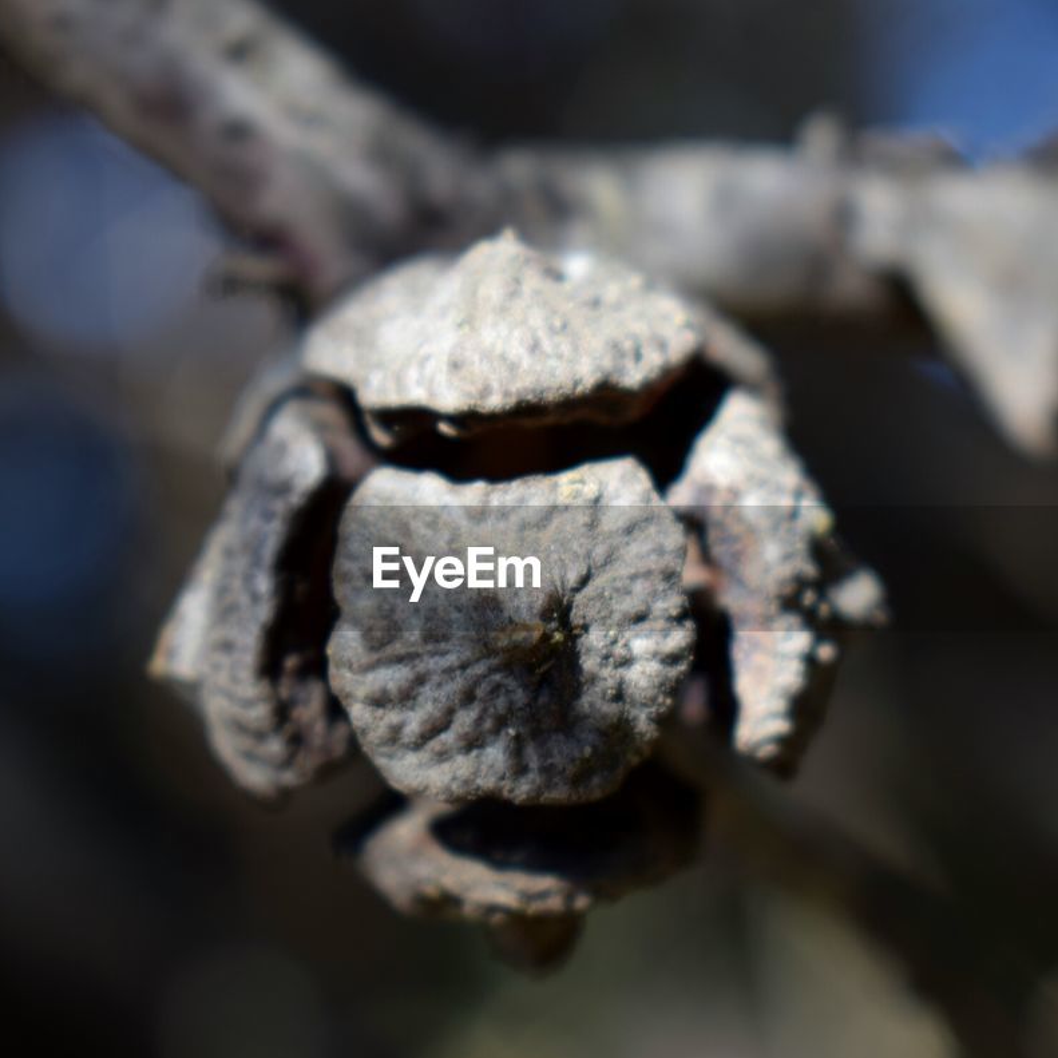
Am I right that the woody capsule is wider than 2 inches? No
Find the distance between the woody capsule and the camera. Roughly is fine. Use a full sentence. The distance from the camera to the woody capsule is 2 inches.
